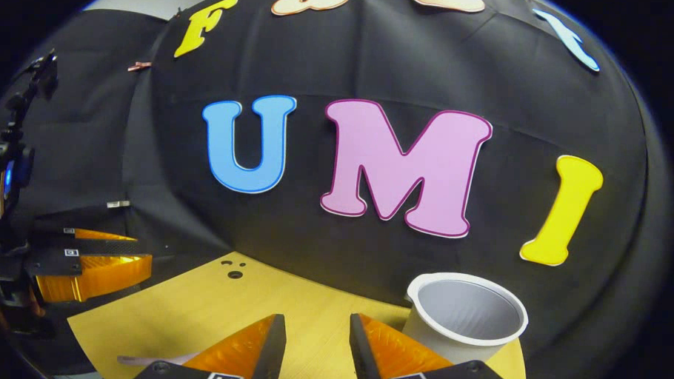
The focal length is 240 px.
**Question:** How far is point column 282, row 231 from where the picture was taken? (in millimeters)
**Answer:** 689 millimeters

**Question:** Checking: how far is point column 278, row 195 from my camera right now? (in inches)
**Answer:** 25.8 inches

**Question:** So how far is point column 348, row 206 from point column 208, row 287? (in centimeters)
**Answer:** 56.2 centimeters

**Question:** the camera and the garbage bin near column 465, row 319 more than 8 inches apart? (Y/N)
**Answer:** Y

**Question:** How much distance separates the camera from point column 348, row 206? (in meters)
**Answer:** 0.587 meters

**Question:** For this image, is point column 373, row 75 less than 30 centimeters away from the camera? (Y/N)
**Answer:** N

